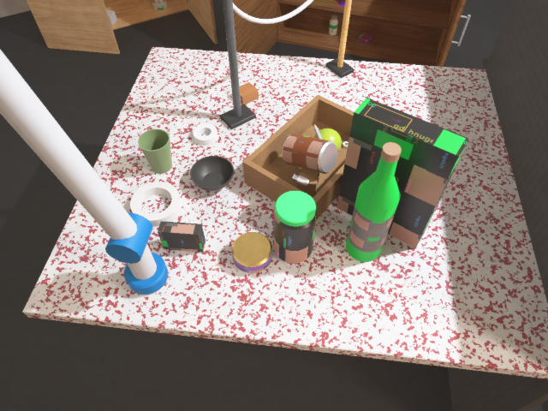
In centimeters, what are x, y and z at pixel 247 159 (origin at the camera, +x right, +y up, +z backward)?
(-6.2, 10.5, -102.6)

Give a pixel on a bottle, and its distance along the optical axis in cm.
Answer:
(374, 208), 80.1 cm

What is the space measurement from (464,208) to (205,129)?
669 millimetres

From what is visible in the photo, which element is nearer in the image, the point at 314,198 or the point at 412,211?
the point at 412,211

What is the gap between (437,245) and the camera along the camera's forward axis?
3.189 feet

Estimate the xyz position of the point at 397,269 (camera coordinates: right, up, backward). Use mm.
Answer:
(259, -133, -937)

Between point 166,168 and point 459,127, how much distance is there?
0.77m

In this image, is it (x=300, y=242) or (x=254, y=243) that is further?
(x=254, y=243)

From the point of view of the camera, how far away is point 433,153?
2.509ft

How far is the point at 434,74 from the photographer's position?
4.377 feet

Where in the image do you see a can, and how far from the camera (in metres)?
[252, 252], 0.923 metres

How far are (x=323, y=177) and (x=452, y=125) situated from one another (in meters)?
0.40

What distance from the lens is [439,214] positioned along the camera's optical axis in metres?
1.02

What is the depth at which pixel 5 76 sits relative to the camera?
532 millimetres

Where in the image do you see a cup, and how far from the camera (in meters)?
[157, 157], 1.043 meters

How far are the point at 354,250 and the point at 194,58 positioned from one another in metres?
0.82

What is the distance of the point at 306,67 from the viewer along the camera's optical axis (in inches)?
53.43

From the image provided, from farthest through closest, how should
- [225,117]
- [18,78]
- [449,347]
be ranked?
[225,117] > [449,347] > [18,78]

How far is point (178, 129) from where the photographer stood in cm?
119.5

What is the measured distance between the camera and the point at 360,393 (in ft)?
4.54
